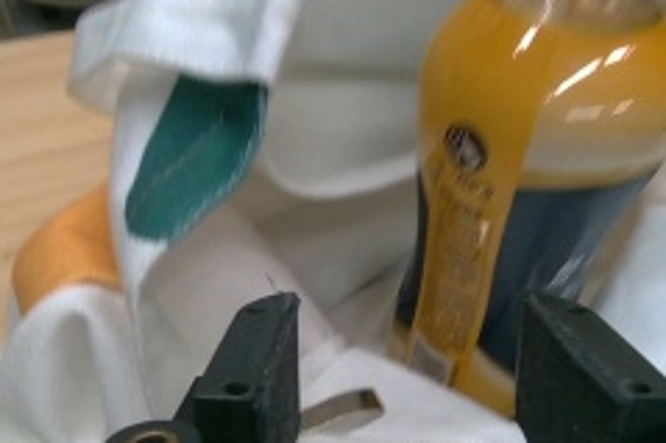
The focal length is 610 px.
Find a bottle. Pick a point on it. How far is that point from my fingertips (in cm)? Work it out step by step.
Where the fingertips would meet: at (404, 341), depth ≈ 11.2 cm
Bottle: at (555, 68), depth ≈ 11.5 cm
Ahead = object depth - fingertip depth = 11.5 - 11.2 = 0.3 cm
Right of the fingertips ≈ 2.9 cm
Down from the fingertips ≈ -5.2 cm
Total distance = sqrt(ahead^2 + right^2 + down^2) = sqrt(0.3^2 + 2.9^2 + (-5.2)^2) = 6.0 cm
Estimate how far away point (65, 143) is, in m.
0.314
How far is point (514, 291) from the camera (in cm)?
15.4
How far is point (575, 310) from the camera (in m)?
0.095
